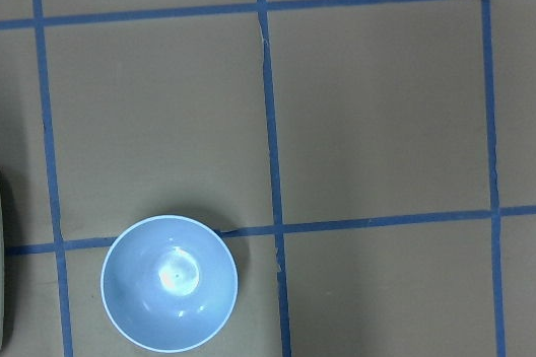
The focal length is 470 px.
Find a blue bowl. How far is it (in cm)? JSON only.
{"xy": [170, 281], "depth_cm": 51.9}
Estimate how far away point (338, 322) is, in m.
0.525
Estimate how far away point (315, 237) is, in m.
0.522
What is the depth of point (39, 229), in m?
0.518
